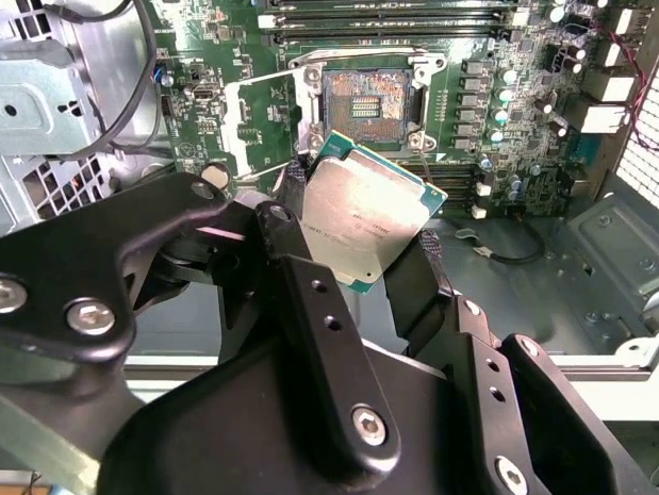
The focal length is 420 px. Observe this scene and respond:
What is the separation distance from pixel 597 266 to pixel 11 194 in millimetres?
354

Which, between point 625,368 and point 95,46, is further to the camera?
point 95,46

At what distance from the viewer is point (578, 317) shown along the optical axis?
9.93 inches

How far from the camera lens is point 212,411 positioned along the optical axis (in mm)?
61

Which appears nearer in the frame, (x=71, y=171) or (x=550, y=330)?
(x=550, y=330)

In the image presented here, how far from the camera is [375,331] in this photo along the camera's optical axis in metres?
0.247

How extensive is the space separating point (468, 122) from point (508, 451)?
0.853ft

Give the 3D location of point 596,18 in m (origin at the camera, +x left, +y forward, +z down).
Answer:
(-0.162, 0.252, -0.139)

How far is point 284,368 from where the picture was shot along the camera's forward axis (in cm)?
7.4

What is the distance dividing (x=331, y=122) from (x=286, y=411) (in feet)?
0.832

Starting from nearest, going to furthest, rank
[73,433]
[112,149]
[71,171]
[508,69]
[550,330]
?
[73,433]
[550,330]
[508,69]
[71,171]
[112,149]

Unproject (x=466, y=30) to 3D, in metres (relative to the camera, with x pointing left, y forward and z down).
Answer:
(-0.086, 0.260, -0.136)

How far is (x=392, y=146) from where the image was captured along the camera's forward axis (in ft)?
1.002

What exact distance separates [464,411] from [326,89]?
0.243 metres

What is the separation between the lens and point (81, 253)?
0.071 metres

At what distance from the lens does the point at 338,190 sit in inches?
5.50

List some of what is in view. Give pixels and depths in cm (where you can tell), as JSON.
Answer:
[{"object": "green motherboard", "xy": [519, 138], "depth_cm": 30.2}, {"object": "thin wire rod", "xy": [253, 178]}, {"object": "cpu cover", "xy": [232, 129], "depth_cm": 25.1}]

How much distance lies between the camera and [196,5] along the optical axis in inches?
10.04
